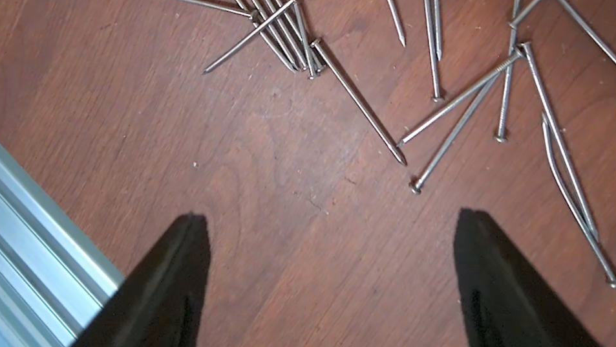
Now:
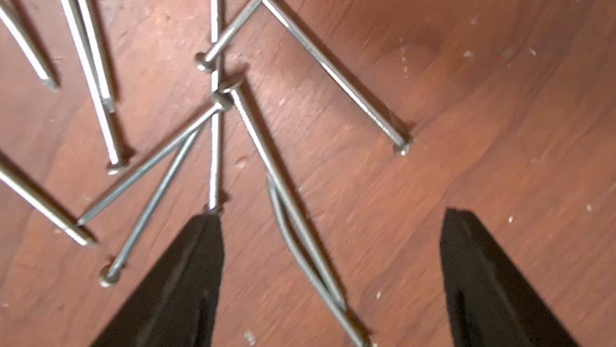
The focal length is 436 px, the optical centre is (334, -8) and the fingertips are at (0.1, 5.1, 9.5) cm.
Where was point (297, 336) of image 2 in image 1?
[552, 267]
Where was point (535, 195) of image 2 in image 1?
out of view
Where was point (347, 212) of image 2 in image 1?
[600, 152]
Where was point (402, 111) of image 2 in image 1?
out of view
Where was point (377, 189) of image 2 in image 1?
out of view
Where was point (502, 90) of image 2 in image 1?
out of view
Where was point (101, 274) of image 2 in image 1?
[404, 192]
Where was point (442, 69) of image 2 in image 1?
out of view
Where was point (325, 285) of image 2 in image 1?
[582, 216]
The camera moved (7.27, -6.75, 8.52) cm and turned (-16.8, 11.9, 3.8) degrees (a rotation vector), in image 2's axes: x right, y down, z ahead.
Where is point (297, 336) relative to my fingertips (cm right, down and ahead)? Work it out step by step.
Match in image 1: (552, 267)
Lens distortion: small
Corrected for the turn = (552, 267) rotated by (16.8, -11.9, -3.8) degrees = (440, 90)
Disparity in y = 90 − 336 = -246 px
Pixels from centre = 90 − (-8) = 98 px
Depth = (focal length × move down − pixels from centre × move ahead) / disparity = (436 × (-6.75) − 98 × 8.52) / (-246) = (-2943 − 834.96) / (-246) = -3777.96 / (-246) = 15.4 cm
Right of the camera ≈ -1.3 cm
Down from the camera ≈ 11.3 cm
Offset = (right, down, depth) − fingertips = (-1.3, 11.3, 15.4) − (0.1, 5.1, 9.5) = (-1.4, 6.2, 5.9) cm
Would closing now pinch that exact spot? no
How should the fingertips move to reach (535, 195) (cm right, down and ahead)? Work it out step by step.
Match in image 1: out of view, so can't triangulate
Depth ≈ 13.4 cm
Right of the camera ≈ 6.2 cm
Down from the camera ≈ 5.8 cm
Offset = (right, down, depth) − fingertips = (6.2, 5.8, 13.4) − (0.1, 5.1, 9.5) = (6.1, 0.7, 3.9) cm
Would closing now pinch that exact spot? no
